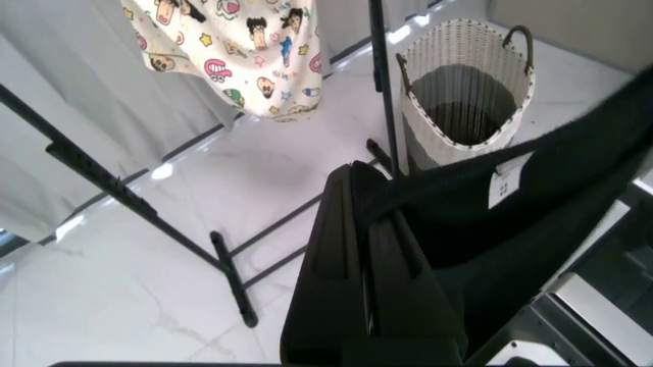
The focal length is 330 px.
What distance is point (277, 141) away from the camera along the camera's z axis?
59.98 inches

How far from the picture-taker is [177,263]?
4.161ft

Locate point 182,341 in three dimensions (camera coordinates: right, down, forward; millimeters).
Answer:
(-471, 515, 1095)

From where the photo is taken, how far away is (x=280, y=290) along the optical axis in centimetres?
112.8

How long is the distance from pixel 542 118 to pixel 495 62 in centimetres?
47.1

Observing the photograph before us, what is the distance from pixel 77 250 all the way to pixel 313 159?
107.5 centimetres

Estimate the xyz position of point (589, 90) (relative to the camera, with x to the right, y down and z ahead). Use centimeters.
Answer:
(108.0, -39.3, 133.3)

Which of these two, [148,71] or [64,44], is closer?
[64,44]

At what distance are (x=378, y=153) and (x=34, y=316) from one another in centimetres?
146.6

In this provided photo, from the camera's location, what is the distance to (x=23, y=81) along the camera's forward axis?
1102mm

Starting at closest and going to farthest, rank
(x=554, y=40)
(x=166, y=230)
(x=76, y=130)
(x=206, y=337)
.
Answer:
(x=166, y=230) < (x=206, y=337) < (x=76, y=130) < (x=554, y=40)

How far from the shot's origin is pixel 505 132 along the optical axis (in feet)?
2.65

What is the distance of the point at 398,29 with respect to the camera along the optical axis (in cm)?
177.9

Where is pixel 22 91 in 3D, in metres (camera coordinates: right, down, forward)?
(-1.024, -0.325, 1.115)

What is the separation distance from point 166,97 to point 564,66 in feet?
5.68

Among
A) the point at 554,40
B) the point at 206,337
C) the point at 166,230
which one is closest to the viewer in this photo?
the point at 166,230

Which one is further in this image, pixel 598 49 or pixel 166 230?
pixel 598 49

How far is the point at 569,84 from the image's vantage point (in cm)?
137.1

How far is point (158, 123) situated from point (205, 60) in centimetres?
94.4

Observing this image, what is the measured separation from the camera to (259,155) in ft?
4.91

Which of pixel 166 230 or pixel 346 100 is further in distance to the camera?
pixel 346 100

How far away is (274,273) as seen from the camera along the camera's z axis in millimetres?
1166

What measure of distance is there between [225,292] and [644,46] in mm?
1818
